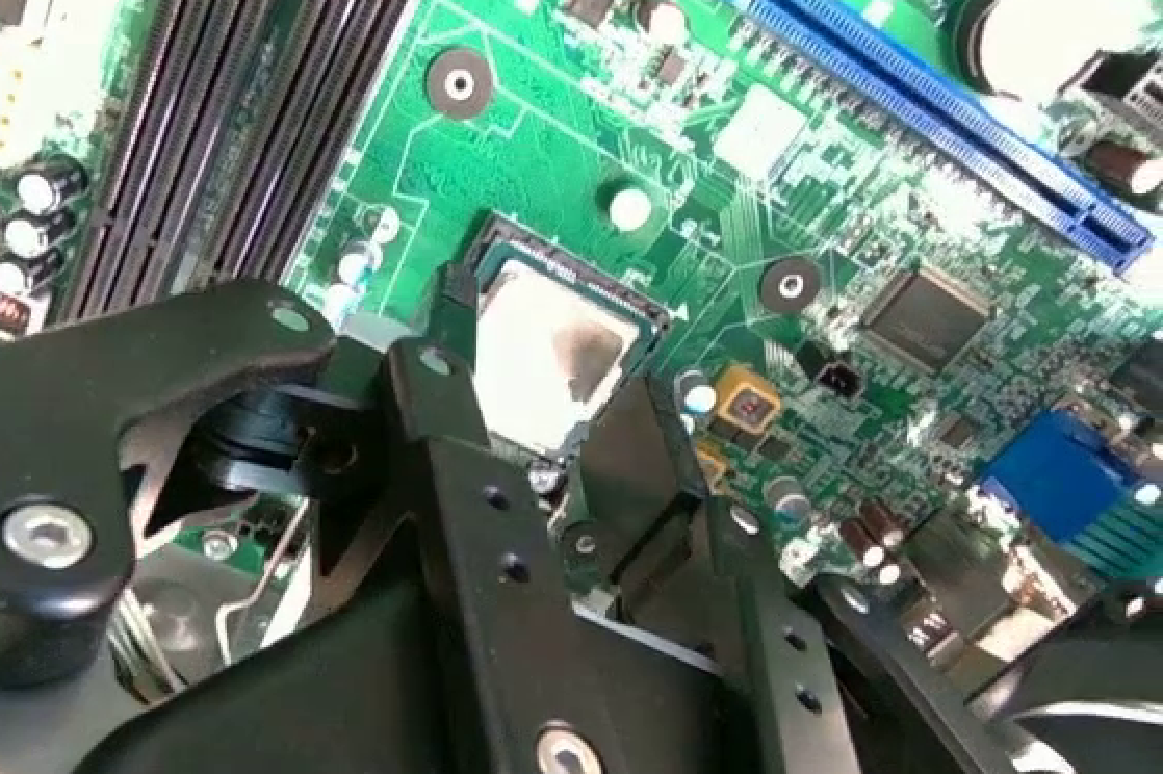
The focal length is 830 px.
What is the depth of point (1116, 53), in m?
0.139
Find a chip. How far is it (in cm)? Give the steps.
Pixel: (924, 319)
Endpoints: (901, 359), (949, 284)
Size in the image = sqrt((949 - 901)^2 + (359 - 284)^2) = 89 px
True size: about 1.7 cm
Distance = focal length * true size / size in the image = 830 * 1.7 / 89 = 15.9 cm
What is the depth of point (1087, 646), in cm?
13.7
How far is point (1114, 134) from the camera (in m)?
0.148
